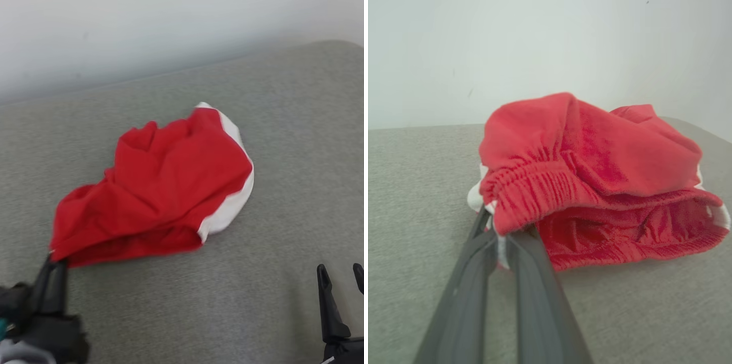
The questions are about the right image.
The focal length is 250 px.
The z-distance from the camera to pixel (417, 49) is 381 millimetres.
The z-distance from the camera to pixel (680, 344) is 153 millimetres.
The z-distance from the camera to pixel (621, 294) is 166 millimetres.
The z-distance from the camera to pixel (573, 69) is 572 millimetres.
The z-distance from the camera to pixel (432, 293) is 126 millimetres.
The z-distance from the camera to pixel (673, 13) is 629 millimetres.
